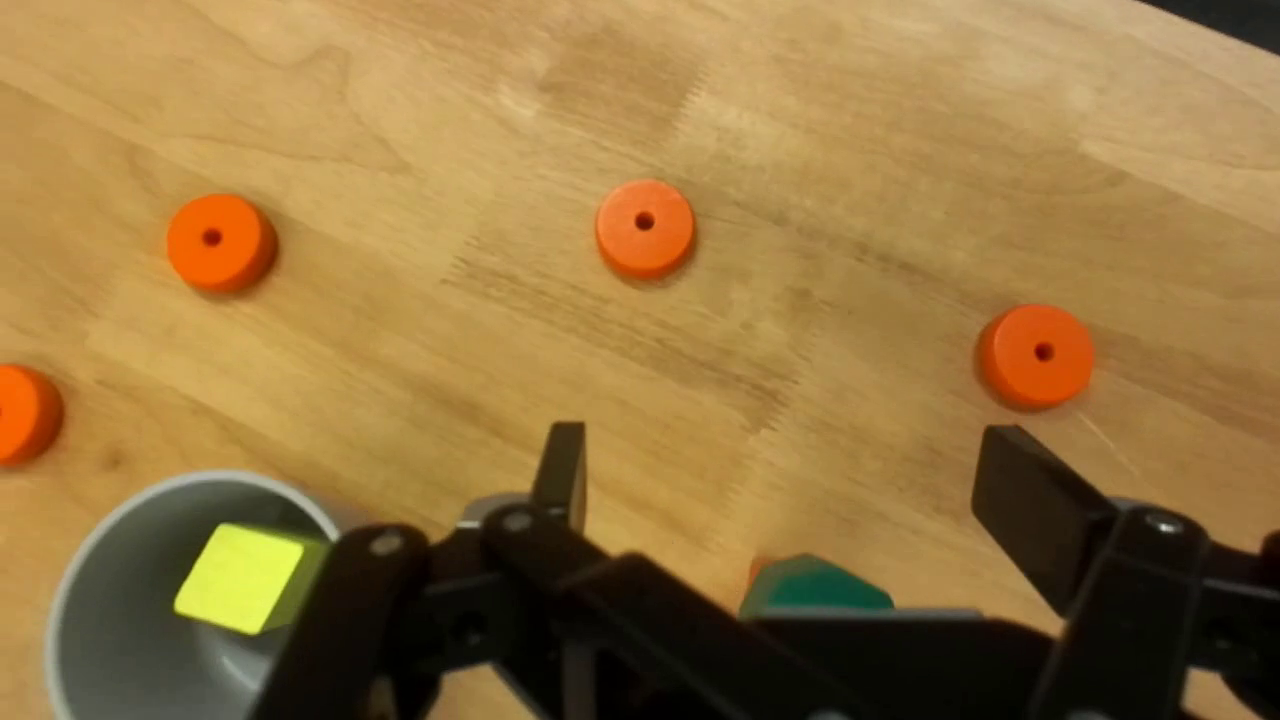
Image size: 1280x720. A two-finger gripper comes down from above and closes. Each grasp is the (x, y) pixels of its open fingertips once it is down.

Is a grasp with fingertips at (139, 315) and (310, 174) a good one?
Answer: Yes

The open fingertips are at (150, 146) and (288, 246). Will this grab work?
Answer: No

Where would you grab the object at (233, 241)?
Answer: [[181, 312], [271, 184]]

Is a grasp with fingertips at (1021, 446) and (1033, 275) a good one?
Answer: Yes

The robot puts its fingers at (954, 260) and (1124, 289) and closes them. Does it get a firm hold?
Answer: No

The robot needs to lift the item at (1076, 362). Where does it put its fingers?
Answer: [[994, 285], [1065, 436]]

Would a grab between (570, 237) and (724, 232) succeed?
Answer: Yes

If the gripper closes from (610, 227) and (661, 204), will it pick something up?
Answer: No

